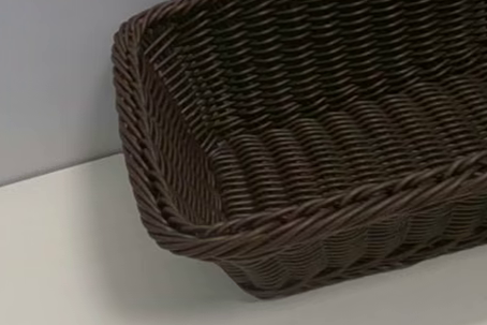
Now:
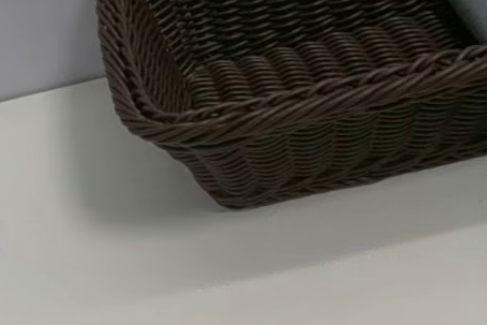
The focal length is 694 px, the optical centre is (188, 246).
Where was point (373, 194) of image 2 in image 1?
[409, 280]
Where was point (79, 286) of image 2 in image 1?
out of view
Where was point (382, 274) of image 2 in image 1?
out of view
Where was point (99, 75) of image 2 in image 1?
[118, 150]
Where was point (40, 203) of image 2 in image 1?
[65, 292]
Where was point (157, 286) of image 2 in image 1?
out of view
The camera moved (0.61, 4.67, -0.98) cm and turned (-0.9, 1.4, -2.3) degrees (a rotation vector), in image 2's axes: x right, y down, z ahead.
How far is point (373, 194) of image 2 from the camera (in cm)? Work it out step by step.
In image 1: (409, 280)
Lens distortion: small
With the camera's turn undone = (409, 280) rotated by (0.9, -1.4, 2.3) degrees = (389, 277)
Shift in y = 277 − 194 = 83 px
Pixels from centre = 277 − 246 = 31 px
Depth = (focal length × move down − pixels from centre × move ahead) ÷ shift = (694 × 4.67 − 31 × (-0.98)) ÷ 83 = (3240.98 − (-30.38)) ÷ 83 = 3271.36 ÷ 83 = 39.4 cm
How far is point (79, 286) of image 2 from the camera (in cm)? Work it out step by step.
In image 1: out of view, so can't triangulate
Depth by eye ≈ 39.4 cm
